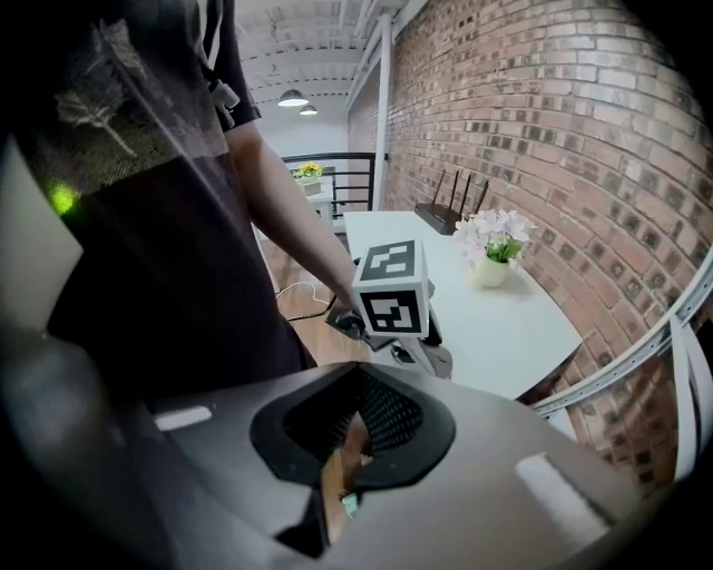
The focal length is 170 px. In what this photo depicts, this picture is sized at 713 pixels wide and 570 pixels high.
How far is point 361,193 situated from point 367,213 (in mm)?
1549

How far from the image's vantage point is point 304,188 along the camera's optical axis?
3.110 ft

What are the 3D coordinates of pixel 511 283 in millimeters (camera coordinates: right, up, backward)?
(455, -13, -408)

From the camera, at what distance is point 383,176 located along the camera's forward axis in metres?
1.837

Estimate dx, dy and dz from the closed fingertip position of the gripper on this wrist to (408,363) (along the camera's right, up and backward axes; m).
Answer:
(0.069, -0.058, -0.096)

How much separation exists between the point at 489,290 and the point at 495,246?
0.140m

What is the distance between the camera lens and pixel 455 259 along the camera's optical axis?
1.590 ft

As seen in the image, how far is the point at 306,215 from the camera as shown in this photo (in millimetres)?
208

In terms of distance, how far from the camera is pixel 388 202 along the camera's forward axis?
6.280 feet

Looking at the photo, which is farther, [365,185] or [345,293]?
[365,185]

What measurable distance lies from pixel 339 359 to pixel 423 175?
1.387 m

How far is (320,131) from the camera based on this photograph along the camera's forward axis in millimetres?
3832

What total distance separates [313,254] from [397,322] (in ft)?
0.427

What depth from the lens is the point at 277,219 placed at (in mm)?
200

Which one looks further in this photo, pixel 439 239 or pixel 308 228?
pixel 439 239

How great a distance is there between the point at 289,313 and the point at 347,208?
164.5 cm

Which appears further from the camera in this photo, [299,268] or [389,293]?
[299,268]

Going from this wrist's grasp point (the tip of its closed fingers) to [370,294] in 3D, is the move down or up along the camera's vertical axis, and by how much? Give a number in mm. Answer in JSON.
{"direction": "up", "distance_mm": 39}

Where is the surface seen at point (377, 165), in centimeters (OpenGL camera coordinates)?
(17.2, 124.2, -162.6)

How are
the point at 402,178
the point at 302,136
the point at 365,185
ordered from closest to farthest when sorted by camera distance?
the point at 402,178
the point at 365,185
the point at 302,136

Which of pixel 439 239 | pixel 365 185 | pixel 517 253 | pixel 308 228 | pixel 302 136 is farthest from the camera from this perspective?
pixel 302 136

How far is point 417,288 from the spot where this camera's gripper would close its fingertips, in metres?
0.072

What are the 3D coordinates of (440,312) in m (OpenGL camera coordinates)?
(0.170, -0.071, -0.337)

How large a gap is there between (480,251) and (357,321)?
303 mm

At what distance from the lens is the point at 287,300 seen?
1322mm

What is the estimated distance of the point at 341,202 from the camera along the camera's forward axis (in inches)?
82.26

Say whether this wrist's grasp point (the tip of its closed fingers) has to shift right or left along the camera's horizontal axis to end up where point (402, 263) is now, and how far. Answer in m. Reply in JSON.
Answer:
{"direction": "right", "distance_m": 0.043}
